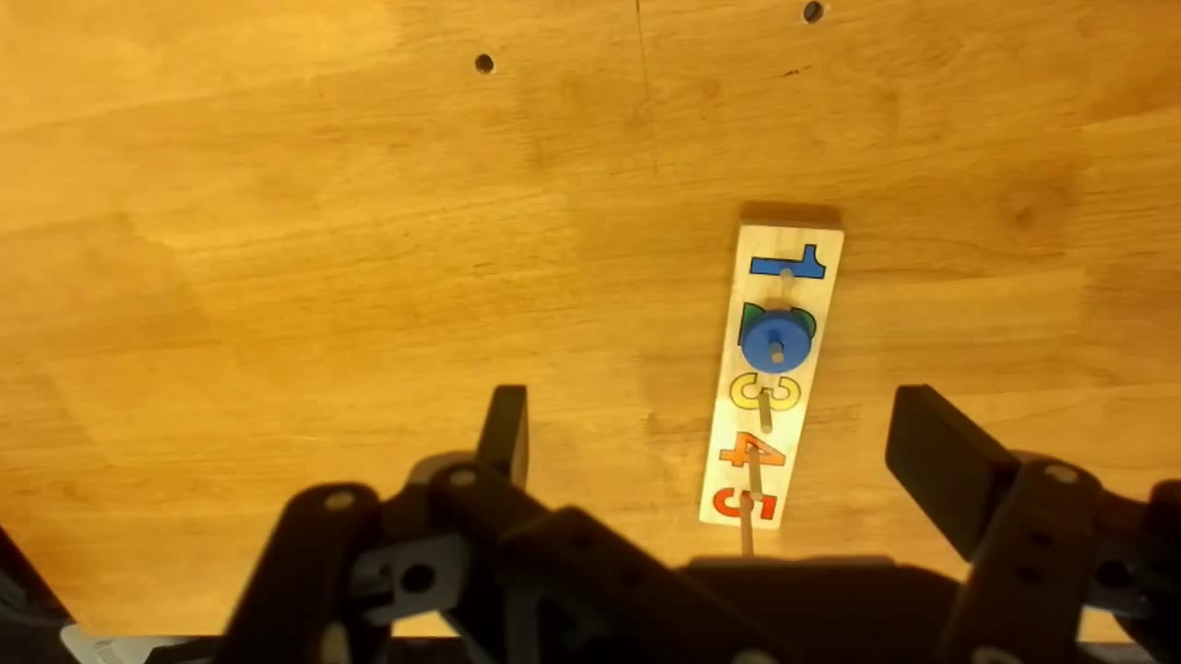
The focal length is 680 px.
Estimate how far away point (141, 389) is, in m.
0.49
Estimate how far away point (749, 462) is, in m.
0.43
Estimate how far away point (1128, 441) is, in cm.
39.8
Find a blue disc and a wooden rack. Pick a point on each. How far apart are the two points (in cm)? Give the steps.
Blue disc: pixel (762, 349), depth ≈ 38.6 cm
Wooden rack: pixel (804, 386), depth ≈ 40.5 cm
Gap across the image ≈ 3.7 cm
Depth gap = 40.5 − 38.6 = 1.9 cm
Distance = √(gap across the image² + depth gap²) = √(3.7² + 1.9²) = 4.2 cm
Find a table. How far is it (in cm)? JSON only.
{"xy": [324, 305], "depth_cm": 43.3}
